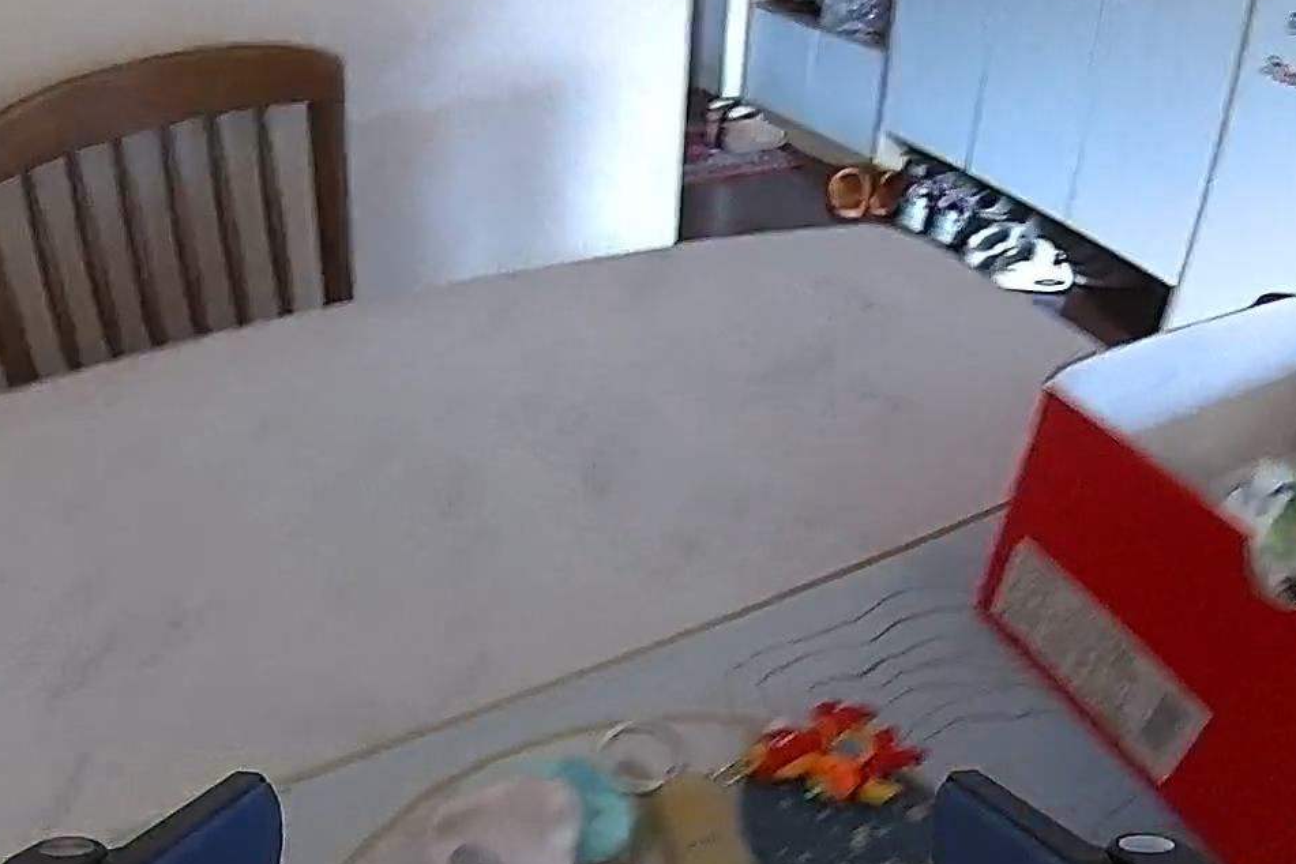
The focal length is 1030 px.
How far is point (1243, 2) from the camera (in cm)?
152.2
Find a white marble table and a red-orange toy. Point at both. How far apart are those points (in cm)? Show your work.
White marble table: pixel (211, 503), depth ≈ 42.4 cm
Red-orange toy: pixel (831, 754), depth ≈ 32.3 cm
Gap across the image ≈ 26.1 cm
Depth gap = 42.4 − 32.3 = 10.1 cm
Total distance = √(gap across the image² + depth gap²) = √(26.1² + 10.1²) = 28.0 cm
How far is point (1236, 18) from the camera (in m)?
1.55
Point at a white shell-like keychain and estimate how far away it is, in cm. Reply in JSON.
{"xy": [504, 861], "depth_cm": 26.7}
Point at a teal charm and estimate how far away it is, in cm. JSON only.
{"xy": [597, 796], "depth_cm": 29.7}
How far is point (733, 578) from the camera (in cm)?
40.3
